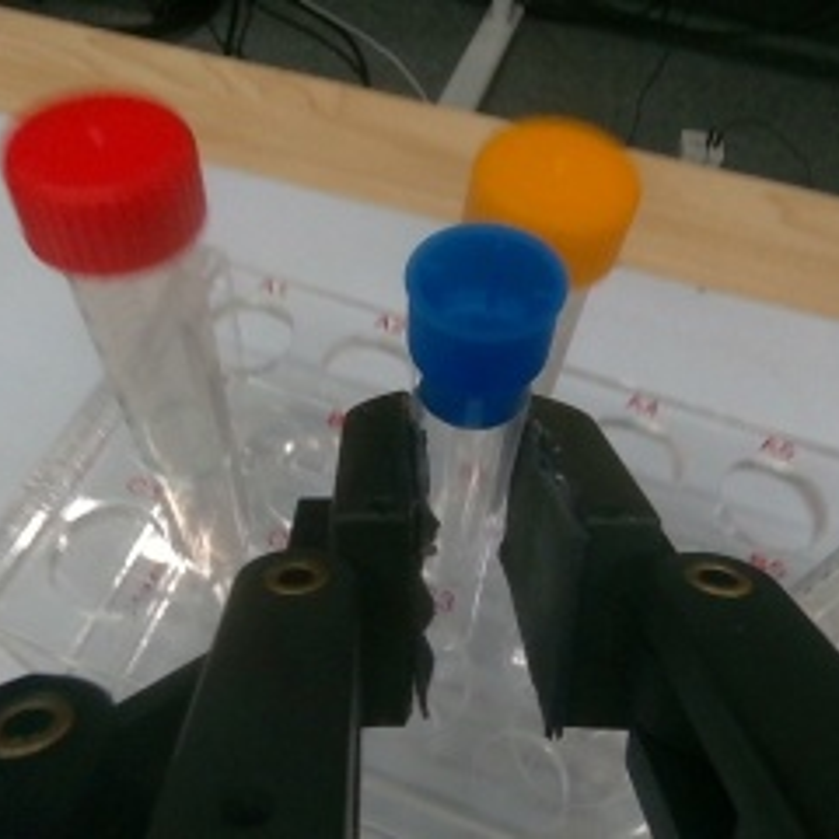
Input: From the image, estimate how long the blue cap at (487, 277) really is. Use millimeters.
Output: 18 mm
